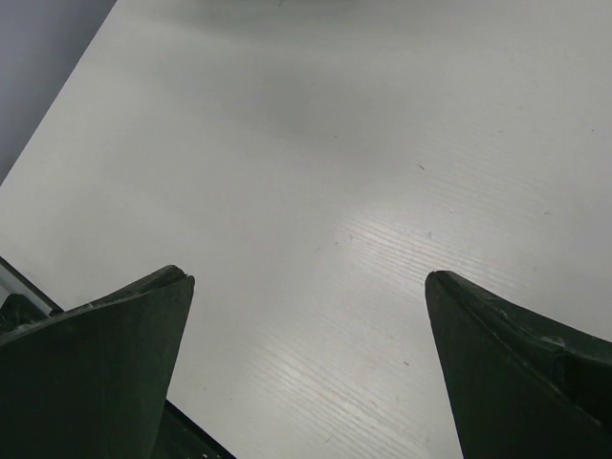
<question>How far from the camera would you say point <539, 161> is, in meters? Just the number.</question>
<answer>0.336</answer>
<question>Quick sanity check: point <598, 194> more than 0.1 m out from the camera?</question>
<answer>Yes</answer>
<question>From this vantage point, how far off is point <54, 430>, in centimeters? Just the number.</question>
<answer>7.4</answer>
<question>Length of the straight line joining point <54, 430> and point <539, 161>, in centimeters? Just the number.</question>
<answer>36.6</answer>
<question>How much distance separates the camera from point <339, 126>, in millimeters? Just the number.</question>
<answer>409</answer>
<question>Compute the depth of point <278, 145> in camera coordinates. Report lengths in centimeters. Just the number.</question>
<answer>42.8</answer>
